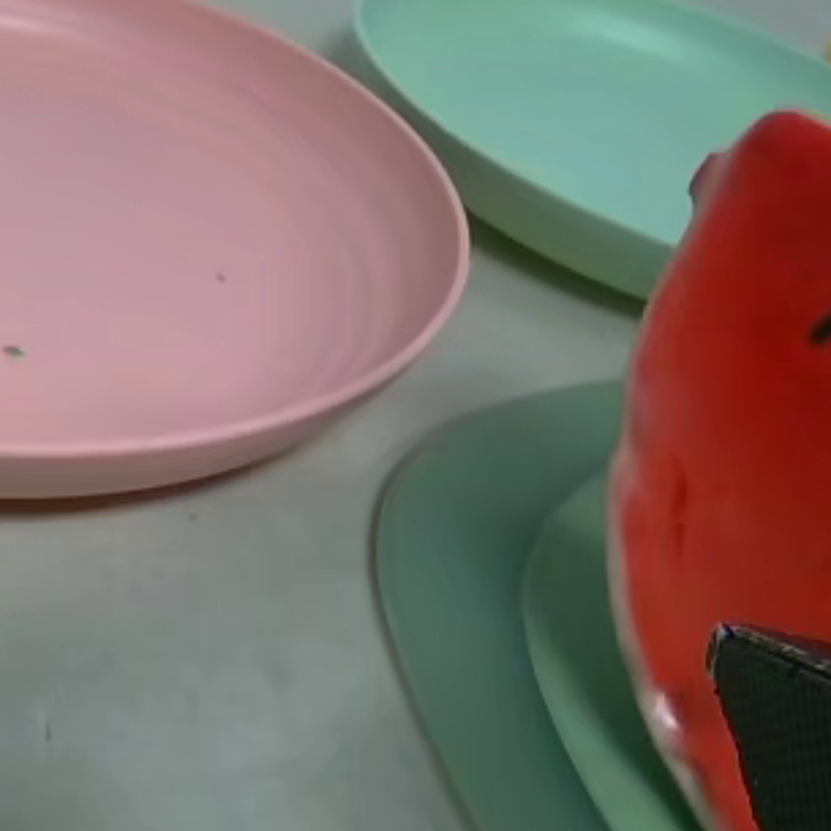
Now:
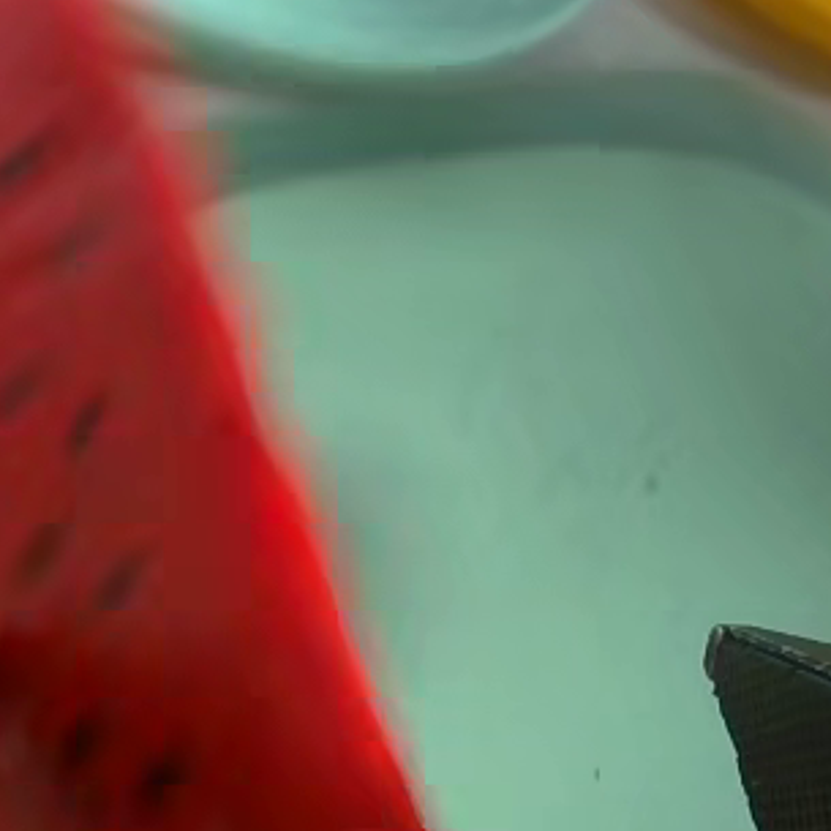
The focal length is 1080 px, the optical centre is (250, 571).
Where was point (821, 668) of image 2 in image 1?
on the gripper
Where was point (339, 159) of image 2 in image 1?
out of view
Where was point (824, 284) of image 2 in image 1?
out of view
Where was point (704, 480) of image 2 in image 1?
out of view
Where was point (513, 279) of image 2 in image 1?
out of view
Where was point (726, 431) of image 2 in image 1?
out of view
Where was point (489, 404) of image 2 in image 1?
out of view
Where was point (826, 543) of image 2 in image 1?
out of view
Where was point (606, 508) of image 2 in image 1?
out of view
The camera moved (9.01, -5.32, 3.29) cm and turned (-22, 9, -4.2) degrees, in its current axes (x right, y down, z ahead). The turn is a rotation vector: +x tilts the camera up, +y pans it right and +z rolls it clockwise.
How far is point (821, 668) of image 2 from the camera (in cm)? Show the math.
Same point in image 1: it moves with the camera, so can't triangulate
Depth ≈ 8.3 cm
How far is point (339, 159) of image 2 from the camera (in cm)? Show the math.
Same point in image 1: out of view, so can't triangulate
Depth ≈ 20.9 cm
